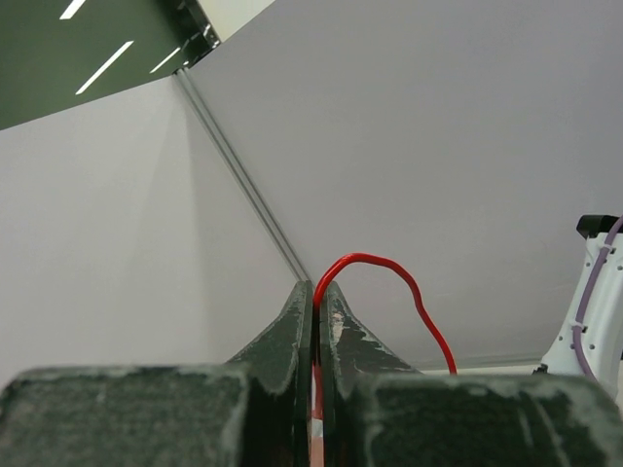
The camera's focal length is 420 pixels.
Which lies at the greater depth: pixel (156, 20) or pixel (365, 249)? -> pixel (156, 20)
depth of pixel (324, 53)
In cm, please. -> 85.8 centimeters
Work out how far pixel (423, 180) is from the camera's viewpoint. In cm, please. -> 90.0 centimeters
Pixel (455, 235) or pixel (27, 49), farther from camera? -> pixel (27, 49)
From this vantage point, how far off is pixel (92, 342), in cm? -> 74.8 centimeters
